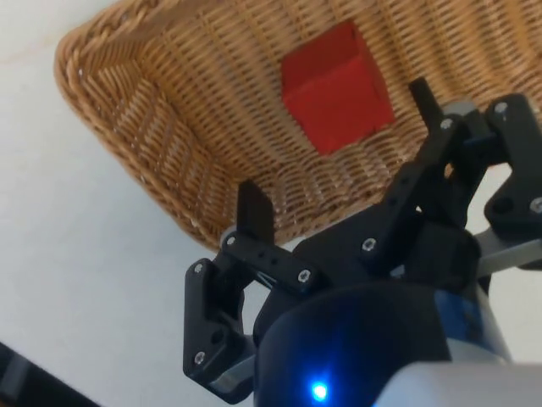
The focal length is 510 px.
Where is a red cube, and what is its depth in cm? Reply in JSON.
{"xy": [335, 95], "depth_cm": 29.0}
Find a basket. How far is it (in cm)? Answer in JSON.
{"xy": [172, 80], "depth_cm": 34.5}
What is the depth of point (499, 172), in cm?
40.9
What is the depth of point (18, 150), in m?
0.40
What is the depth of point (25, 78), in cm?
36.1
